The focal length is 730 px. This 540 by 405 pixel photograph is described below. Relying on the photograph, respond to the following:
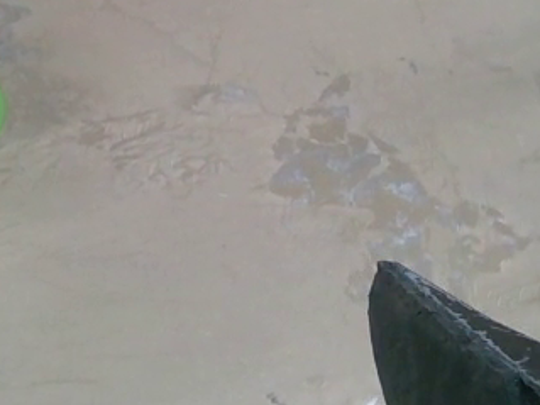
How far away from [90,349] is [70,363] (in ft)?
0.043

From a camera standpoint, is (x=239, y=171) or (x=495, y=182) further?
(x=495, y=182)

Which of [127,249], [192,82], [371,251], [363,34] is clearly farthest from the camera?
[363,34]

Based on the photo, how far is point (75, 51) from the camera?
49.8 cm

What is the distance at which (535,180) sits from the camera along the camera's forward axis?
0.521 meters

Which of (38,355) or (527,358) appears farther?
(38,355)

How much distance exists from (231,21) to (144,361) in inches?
10.36

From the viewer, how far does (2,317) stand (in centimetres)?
40.2

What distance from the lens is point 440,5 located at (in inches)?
23.10

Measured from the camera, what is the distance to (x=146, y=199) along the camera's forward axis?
1.492 ft

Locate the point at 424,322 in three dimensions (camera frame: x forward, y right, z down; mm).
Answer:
(118, 24, 19)

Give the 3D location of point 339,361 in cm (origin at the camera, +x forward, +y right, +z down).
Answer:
(43.1, 3.8, 9.0)

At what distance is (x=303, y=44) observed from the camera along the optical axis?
54.1 centimetres

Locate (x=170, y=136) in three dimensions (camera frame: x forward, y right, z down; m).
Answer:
(0.480, -0.068, -0.044)

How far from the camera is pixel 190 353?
41.5 centimetres

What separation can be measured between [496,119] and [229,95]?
7.68 inches

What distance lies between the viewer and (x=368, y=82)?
535 mm

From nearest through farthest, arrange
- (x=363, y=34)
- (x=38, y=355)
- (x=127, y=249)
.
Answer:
(x=38, y=355) < (x=127, y=249) < (x=363, y=34)

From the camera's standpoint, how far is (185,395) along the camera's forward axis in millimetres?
404

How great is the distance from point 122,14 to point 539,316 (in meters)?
0.347

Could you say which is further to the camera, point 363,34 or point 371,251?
point 363,34

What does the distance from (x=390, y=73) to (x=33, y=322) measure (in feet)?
1.010

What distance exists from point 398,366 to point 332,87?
1.346ft
